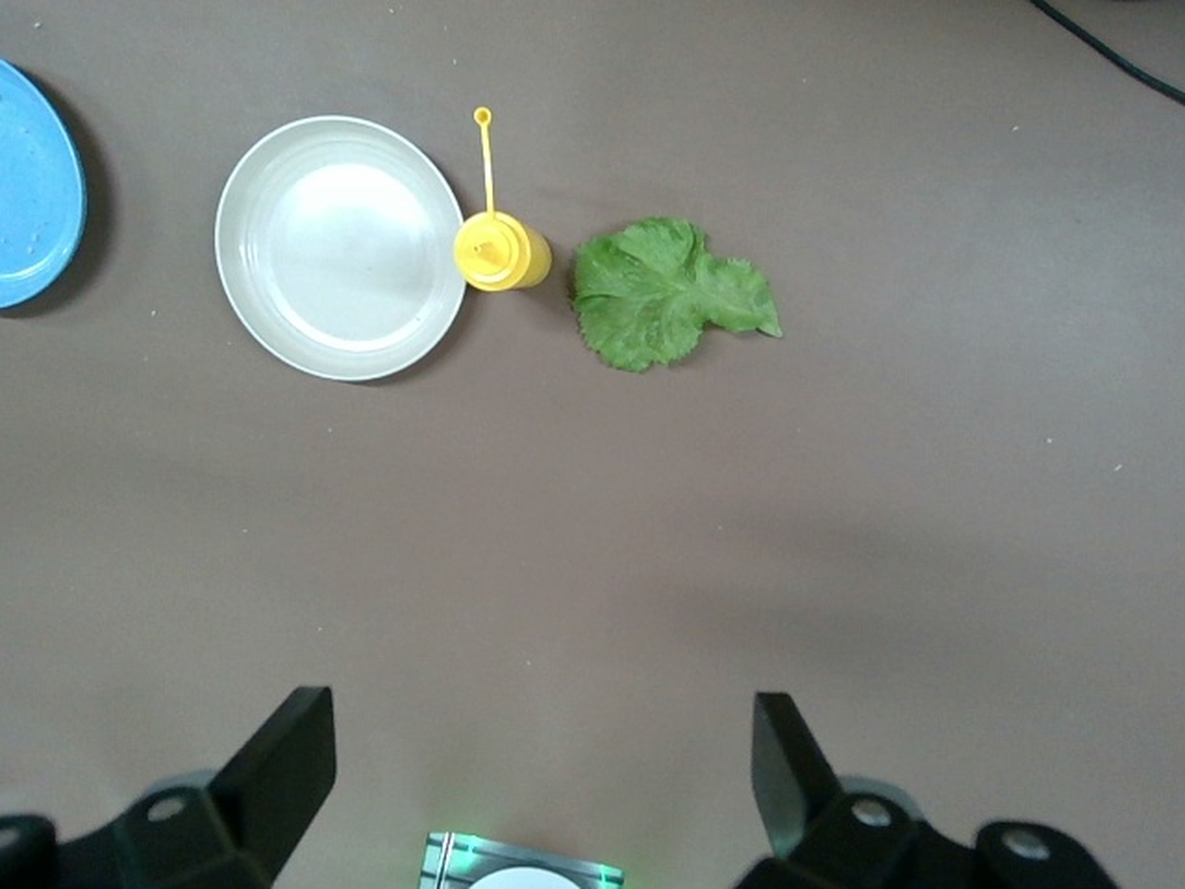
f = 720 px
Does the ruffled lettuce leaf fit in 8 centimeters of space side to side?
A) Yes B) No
B
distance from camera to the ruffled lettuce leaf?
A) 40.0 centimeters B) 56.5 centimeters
B
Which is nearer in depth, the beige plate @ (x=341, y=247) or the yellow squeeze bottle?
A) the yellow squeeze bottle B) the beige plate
A
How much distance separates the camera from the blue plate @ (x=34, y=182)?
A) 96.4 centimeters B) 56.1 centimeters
B
